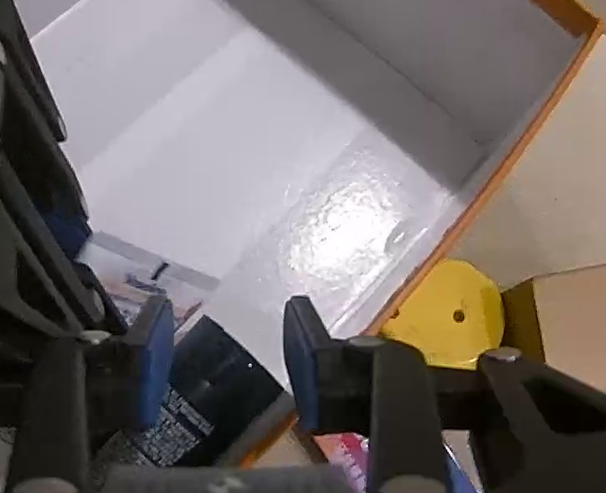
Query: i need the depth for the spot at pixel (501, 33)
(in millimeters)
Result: 245 millimeters
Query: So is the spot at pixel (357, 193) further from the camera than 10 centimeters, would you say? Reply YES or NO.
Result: YES
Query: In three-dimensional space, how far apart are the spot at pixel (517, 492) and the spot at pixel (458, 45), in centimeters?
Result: 24.2 centimeters
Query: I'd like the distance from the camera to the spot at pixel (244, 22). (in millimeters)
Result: 312 millimeters
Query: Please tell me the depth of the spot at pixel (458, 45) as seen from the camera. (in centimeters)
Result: 26.9 centimeters
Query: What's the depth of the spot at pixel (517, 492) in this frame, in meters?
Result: 0.062 meters
